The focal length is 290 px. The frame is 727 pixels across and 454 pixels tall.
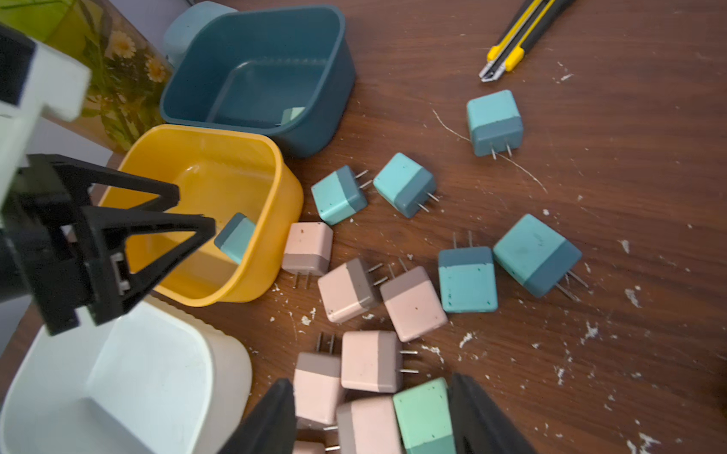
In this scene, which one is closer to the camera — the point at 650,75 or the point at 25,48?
the point at 25,48

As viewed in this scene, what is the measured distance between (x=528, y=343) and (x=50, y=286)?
0.313 meters

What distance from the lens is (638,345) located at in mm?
203

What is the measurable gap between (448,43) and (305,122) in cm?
22.0

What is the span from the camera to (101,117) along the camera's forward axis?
1.224 feet

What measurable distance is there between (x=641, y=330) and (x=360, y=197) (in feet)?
0.801

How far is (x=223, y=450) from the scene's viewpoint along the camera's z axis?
0.066 m

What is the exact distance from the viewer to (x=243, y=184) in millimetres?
378

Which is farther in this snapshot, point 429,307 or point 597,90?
point 597,90

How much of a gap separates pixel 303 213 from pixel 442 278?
17.8cm

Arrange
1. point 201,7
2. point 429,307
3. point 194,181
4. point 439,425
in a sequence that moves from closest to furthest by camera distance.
point 439,425
point 429,307
point 194,181
point 201,7

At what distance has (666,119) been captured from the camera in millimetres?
255

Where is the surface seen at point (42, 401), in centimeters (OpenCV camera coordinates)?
(-34.4, 17.4, 30.3)

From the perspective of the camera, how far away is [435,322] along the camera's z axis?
0.227m

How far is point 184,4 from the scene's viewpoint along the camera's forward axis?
24.05 inches

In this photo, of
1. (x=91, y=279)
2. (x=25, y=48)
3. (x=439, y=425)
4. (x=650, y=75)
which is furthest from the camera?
(x=650, y=75)

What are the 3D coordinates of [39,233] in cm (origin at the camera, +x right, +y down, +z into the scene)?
(-17.2, 0.3, 15.1)

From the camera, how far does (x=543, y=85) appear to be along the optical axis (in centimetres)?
30.7

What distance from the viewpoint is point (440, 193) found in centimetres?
29.6

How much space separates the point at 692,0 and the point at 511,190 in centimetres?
26.3

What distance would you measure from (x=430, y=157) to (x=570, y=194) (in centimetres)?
13.2

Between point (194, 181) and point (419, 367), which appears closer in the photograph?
point (419, 367)

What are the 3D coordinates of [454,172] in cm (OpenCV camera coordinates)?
(9.5, -5.3, 30.1)
